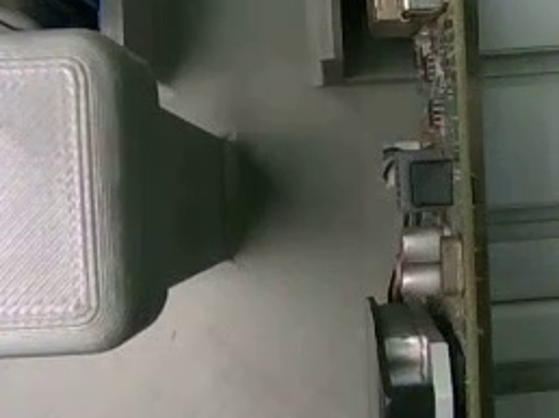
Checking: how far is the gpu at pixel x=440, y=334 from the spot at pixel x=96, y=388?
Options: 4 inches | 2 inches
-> 4 inches
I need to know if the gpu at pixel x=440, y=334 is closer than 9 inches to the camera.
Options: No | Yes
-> Yes
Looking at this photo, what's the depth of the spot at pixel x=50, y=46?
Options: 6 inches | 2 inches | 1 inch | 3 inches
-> 3 inches
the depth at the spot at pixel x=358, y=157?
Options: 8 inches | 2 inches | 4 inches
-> 8 inches
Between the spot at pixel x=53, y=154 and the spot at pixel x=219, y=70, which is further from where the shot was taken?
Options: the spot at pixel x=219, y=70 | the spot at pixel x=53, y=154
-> the spot at pixel x=219, y=70
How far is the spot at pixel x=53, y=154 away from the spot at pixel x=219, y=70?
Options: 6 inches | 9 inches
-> 6 inches
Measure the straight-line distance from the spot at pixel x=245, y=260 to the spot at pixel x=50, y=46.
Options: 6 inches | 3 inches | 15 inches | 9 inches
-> 6 inches
